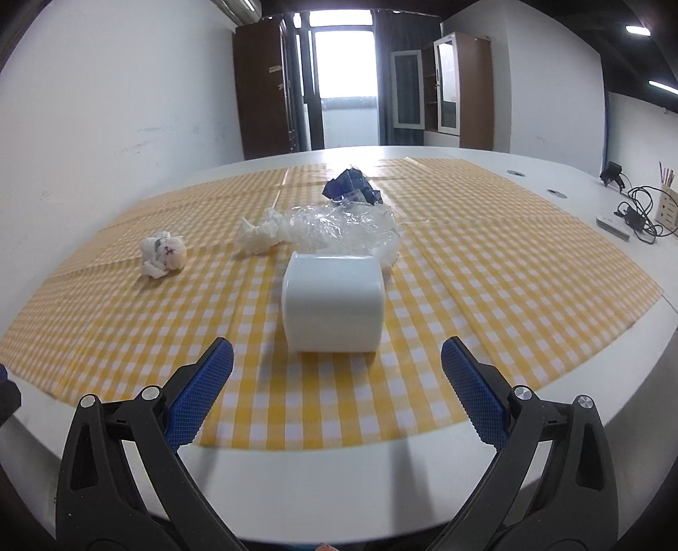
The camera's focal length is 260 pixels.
For this image, determine the depth of pixel (x=301, y=143). Measure in m. Leave out the unit. 3.118
Pixel (x=438, y=315) vs pixel (x=165, y=434): how much deeper into the scene is the first in m? Leave out the unit. 0.147
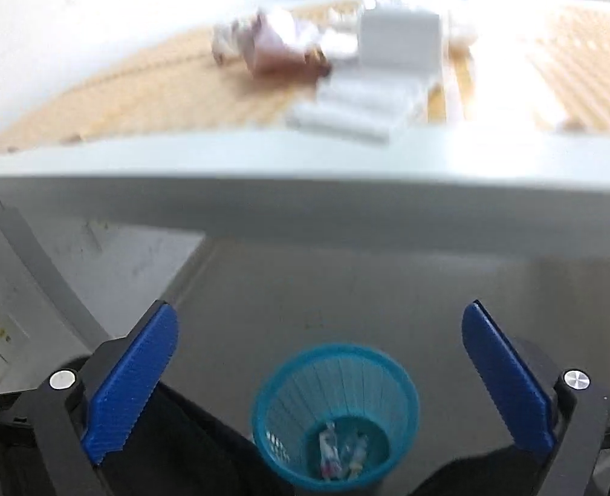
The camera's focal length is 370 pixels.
For this image, determine the depth of pixel (x=359, y=282). Measure in m. Leave out the unit. 1.102
Pixel (x=188, y=345) vs pixel (x=142, y=365): how much deeper into the scene is the first in m? Leave out the unit. 0.935
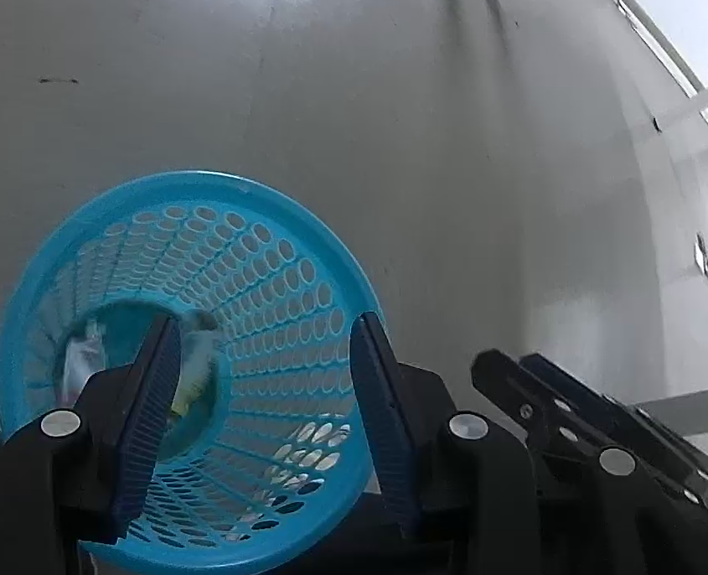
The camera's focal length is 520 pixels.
For this image, determine the depth of pixel (x=436, y=290). Measure in m. Leave out the unit. 0.787
